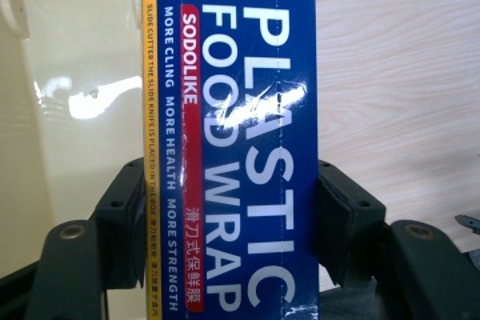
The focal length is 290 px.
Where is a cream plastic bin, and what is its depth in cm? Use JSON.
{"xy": [27, 64], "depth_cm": 32.7}
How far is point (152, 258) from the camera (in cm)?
8.3
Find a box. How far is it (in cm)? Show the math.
Pixel: (230, 80)
Opposite edges: (145, 161), (316, 157)
Size in the image = √((316 − 145)² + (161 − 157)²) = 171 px
Real size ≈ 5.1 cm
Distance = focal length × real size / size in the image = 290 × 5.1 / 171 = 8.6 cm
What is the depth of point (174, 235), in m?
0.08
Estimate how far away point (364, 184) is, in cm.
41.6
